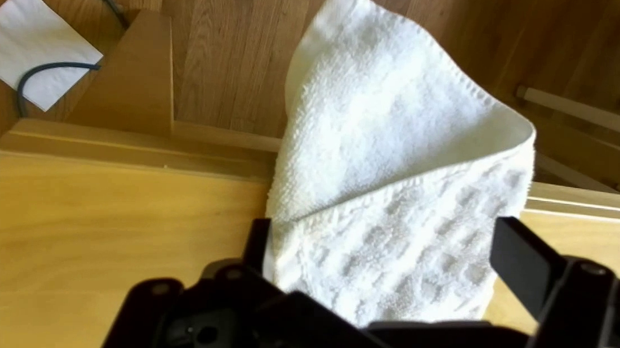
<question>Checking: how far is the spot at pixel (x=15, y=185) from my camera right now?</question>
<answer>0.153 meters</answer>
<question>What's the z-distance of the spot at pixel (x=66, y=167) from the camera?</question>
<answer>0.155 meters</answer>
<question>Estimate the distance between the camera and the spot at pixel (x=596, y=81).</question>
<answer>1.185 meters</answer>
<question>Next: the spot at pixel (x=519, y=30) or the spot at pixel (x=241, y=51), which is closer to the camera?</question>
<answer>the spot at pixel (x=241, y=51)</answer>
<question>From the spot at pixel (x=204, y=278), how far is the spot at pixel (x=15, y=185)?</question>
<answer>0.091 meters</answer>
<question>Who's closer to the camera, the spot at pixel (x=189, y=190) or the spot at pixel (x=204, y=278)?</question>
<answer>the spot at pixel (x=204, y=278)</answer>
